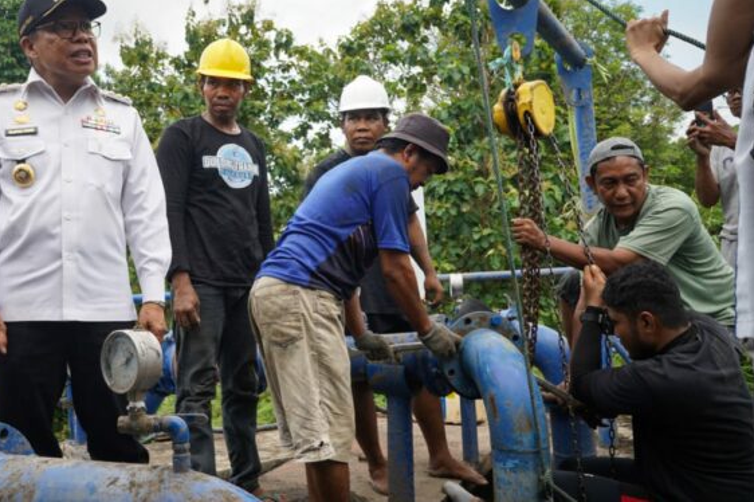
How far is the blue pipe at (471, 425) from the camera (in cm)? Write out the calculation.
Edge pixels: (470, 399), (473, 463)
Physical size ≈ 34.1 cm
Size in the image = √((473 - 470)² + (463 - 399)²) = 64 px
Focal length ≈ 890 px
Distance = focal length · physical size / size in the image = 890 · 34.1 / 64 = 474.2 cm
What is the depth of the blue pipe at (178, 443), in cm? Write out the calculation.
Edge pixels: (167, 415), (188, 471)
Physical size ≈ 11.9 cm
Size in the image = √((188 - 167)² + (471 - 415)²) = 60 px
Distance = focal length · physical size / size in the image = 890 · 11.9 / 60 = 176.5 cm
